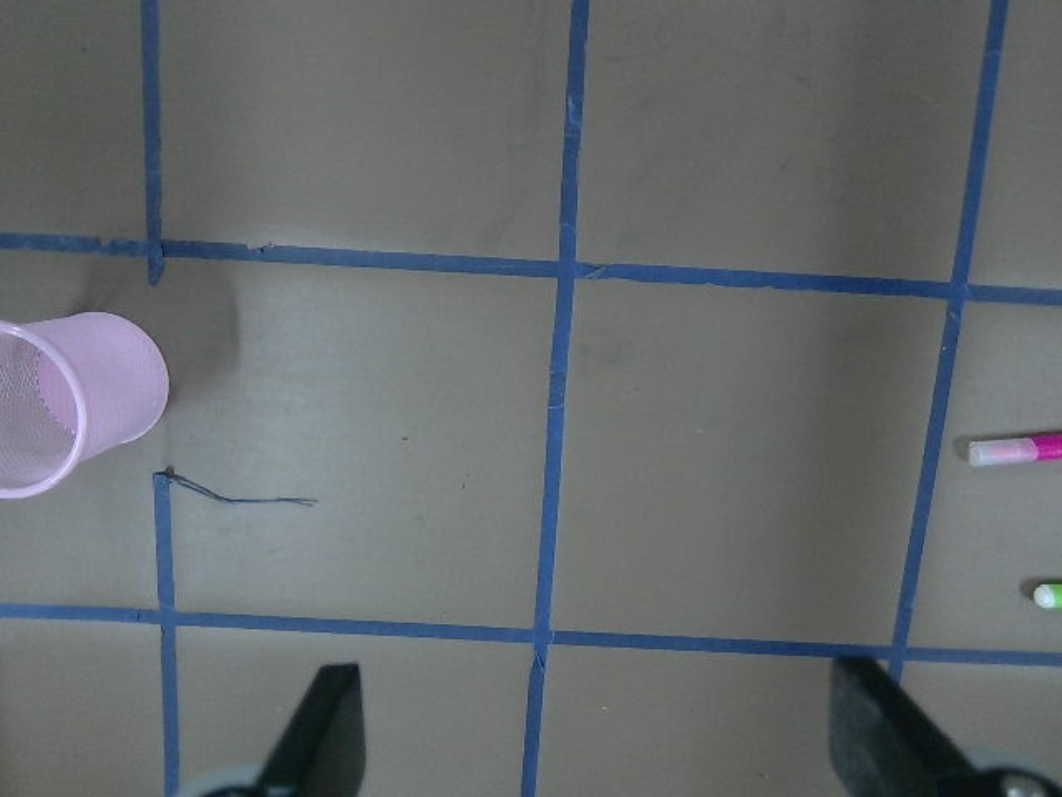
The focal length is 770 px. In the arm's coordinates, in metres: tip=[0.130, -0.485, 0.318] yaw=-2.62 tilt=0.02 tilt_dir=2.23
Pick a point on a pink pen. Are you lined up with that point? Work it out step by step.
Pink pen: pixel (1016, 447)
Where the gripper would land: (553, 422)
Error right in the image ≈ 0.287 m
Error up in the image ≈ -0.022 m
Image right, in the arm's axes = (cos(yaw), sin(yaw)) = (cos(-2.62), sin(-2.62)) = (-0.867, -0.498)
Image up, in the arm's axes = (-sin(yaw), cos(yaw)) = (0.498, -0.867)
Move = error right × image right + error up × image up = 0.287 × (-0.867, -0.498) + (-0.022) × (0.498, -0.867) = (-0.260, -0.124) m
Target = tip + move = (0.130, -0.485) + (-0.260, -0.124) = (-0.130, -0.609) m
Length of the move = √((-0.260)² + (-0.124)²) = 0.288 m
Lined up (within 0.02 m)? 0.288 ≥ 0.02, so no
